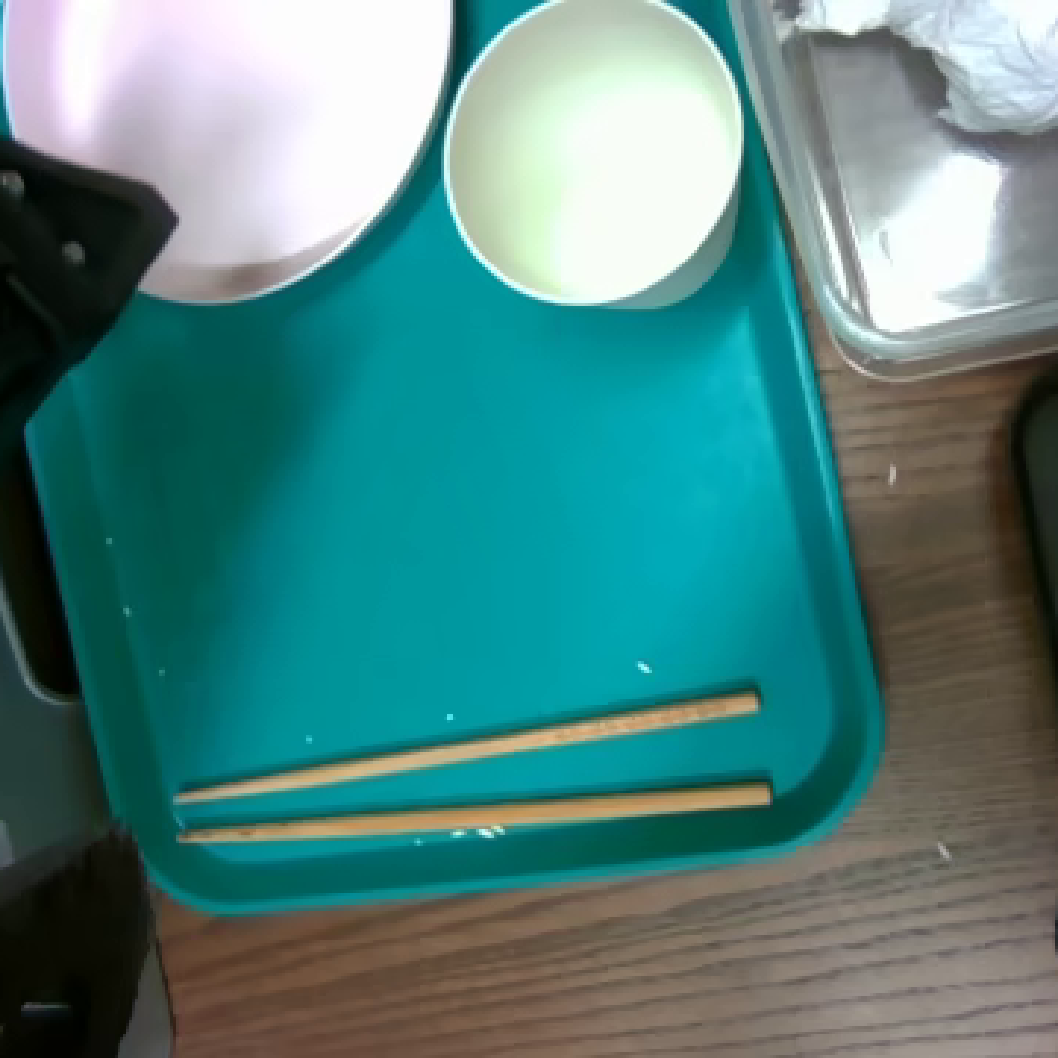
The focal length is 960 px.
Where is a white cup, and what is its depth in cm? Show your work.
Position in the image: (598, 127)
Opposite edges: (445, 154), (739, 154)
Size in the image = 739 - 445 = 294 px
Real size ~ 7.5 cm
Depth = focal length * real size / size in the image = 960 * 7.5 / 294 = 24.5 cm
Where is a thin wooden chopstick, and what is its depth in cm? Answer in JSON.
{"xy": [683, 715], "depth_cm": 32.7}
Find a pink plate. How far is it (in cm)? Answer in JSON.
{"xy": [251, 104], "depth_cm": 35.1}
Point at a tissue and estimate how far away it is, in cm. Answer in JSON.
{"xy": [1030, 54], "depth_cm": 24.9}
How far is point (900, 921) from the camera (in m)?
0.319
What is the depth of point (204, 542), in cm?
37.7
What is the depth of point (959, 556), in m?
0.303
